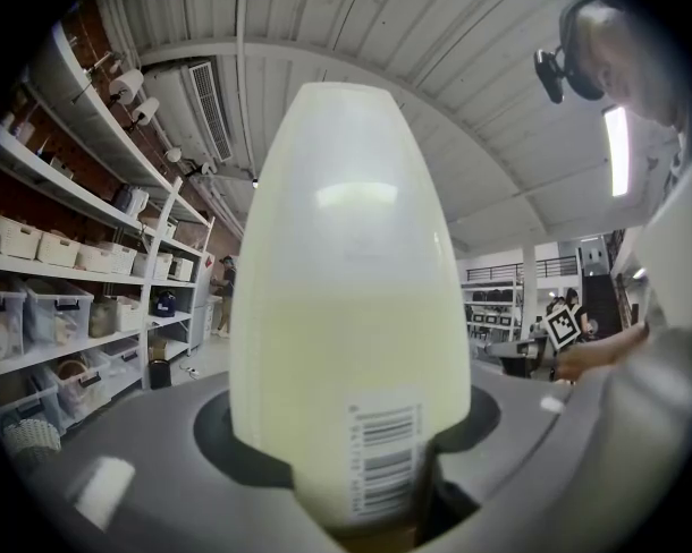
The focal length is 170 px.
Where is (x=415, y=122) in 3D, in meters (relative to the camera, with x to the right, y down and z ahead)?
(0.687, -1.531, 1.279)

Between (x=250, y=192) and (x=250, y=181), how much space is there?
39.9 cm

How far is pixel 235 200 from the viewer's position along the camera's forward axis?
3.33m

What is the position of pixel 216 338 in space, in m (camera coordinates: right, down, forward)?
(-2.516, 1.199, 2.751)

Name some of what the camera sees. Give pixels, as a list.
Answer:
- pale folder [349,308]

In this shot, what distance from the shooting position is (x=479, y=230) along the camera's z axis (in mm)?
2945

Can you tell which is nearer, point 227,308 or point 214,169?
point 214,169

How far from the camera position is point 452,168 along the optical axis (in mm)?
1723

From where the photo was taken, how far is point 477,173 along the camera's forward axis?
5.445ft

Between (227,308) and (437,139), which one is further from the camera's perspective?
(227,308)

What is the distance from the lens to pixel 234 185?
106.93 inches

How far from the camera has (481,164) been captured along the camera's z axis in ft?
4.92

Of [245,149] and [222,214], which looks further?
[222,214]

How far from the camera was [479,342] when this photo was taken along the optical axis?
2.75m

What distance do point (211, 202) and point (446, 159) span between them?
3.80 metres

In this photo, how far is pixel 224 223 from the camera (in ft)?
12.36

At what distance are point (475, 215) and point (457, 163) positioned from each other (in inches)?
53.17

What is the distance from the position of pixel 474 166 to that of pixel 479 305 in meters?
2.69
